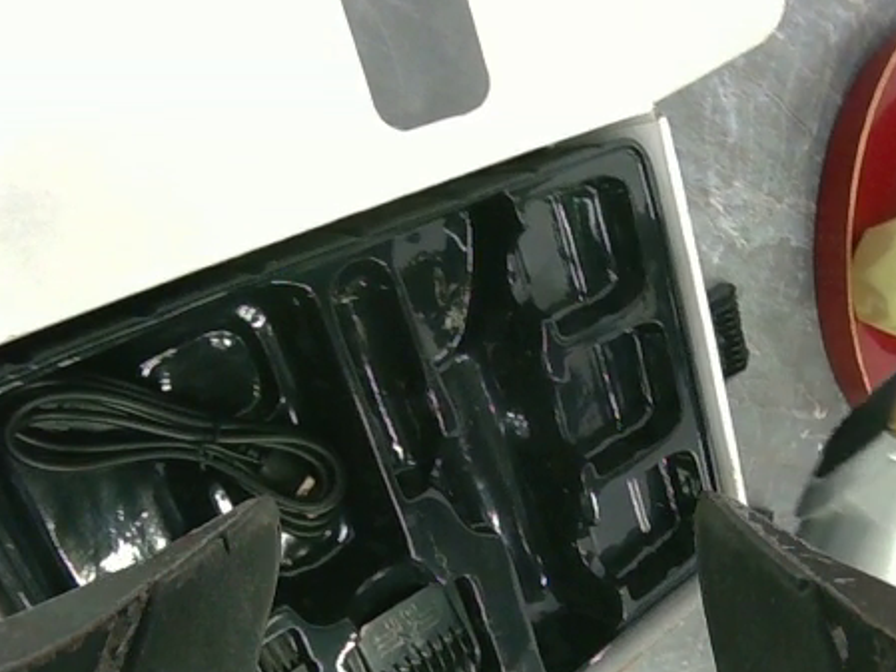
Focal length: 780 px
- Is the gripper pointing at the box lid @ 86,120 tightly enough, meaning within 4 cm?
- No
